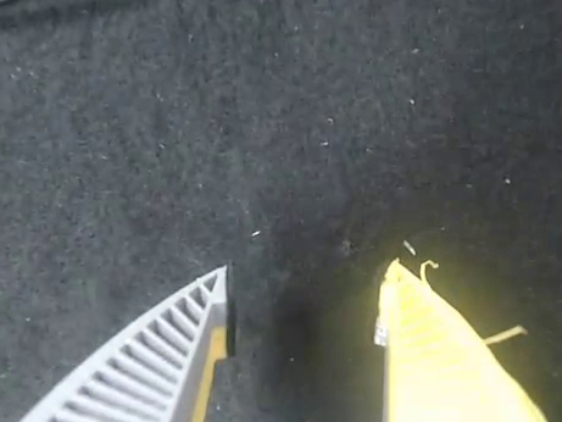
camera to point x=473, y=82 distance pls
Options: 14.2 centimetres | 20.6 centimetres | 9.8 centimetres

14.2 centimetres

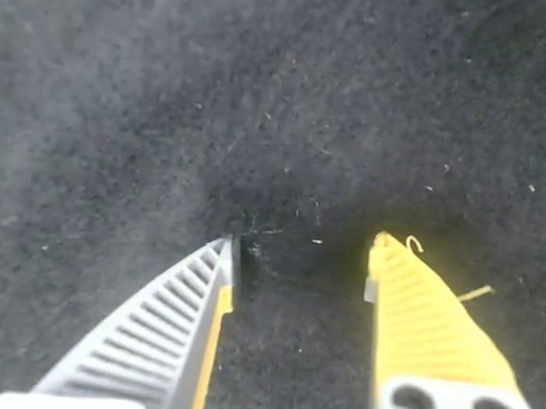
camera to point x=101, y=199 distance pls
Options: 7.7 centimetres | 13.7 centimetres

13.7 centimetres

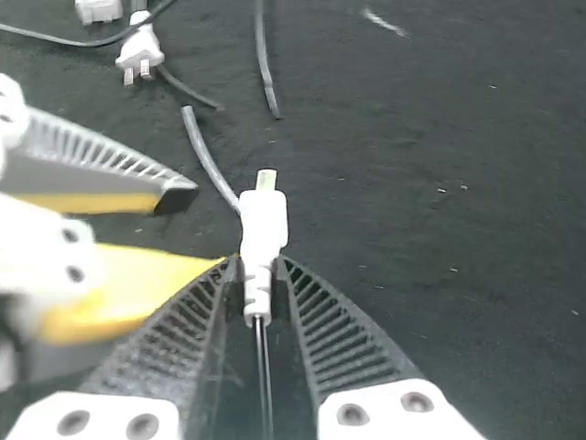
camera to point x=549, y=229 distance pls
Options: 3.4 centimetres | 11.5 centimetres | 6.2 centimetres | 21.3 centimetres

21.3 centimetres

